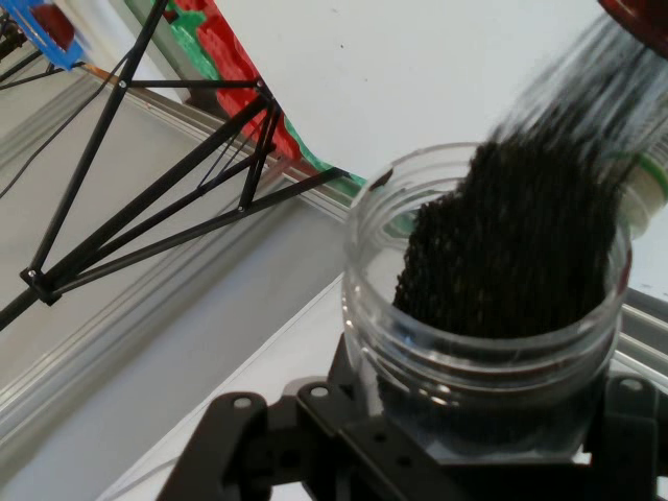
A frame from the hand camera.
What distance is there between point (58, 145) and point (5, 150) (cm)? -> 26.1
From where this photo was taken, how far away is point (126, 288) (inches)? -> 44.3
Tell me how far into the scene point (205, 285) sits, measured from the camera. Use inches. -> 43.7
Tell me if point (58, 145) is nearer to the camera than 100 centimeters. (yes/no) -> No.
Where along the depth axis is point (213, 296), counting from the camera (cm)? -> 108.3
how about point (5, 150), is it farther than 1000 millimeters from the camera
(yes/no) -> Yes.
